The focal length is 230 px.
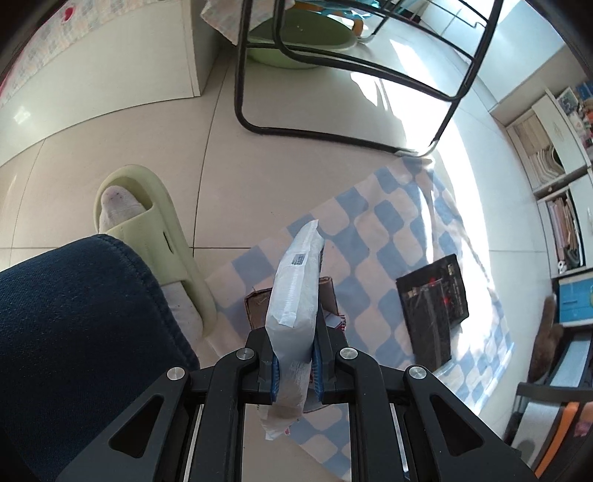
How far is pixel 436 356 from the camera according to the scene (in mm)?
360

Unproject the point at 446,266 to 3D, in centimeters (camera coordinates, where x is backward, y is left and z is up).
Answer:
(-40.5, -31.7, -3.2)

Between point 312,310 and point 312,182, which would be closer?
point 312,310

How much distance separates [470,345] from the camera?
1.315 ft

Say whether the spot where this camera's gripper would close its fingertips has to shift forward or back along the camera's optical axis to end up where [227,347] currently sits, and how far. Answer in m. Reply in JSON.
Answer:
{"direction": "forward", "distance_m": 0.134}

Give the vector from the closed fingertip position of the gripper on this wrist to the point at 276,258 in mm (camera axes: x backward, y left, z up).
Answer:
(-174, 26, 25)

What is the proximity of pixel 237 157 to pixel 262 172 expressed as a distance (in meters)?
0.046

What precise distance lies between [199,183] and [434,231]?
44.8cm

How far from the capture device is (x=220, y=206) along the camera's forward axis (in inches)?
11.56

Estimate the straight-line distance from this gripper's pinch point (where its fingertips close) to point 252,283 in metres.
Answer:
0.169

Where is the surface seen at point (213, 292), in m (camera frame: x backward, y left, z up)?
(-0.272, 0.105, -0.052)

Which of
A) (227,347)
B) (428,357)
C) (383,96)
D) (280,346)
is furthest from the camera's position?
(383,96)

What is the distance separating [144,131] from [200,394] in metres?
0.388

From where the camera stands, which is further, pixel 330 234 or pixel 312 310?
pixel 330 234

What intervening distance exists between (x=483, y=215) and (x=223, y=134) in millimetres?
697

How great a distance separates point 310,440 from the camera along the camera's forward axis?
0.878ft

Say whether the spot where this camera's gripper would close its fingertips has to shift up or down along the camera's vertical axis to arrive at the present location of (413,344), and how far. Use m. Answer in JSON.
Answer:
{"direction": "down", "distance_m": 0.133}

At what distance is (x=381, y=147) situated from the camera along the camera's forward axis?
1.351 feet

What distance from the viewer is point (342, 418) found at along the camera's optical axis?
29.0 cm

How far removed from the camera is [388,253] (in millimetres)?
366

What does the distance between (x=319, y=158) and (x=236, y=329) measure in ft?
0.952

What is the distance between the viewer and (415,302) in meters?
0.364

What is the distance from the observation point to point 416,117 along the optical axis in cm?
49.7

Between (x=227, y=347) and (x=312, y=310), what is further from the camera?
(x=227, y=347)

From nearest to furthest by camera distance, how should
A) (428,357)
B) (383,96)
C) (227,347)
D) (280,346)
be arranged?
1. (280,346)
2. (227,347)
3. (428,357)
4. (383,96)

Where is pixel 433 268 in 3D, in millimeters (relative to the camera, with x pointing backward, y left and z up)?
(-392, -270, -35)

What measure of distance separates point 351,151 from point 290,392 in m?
0.395
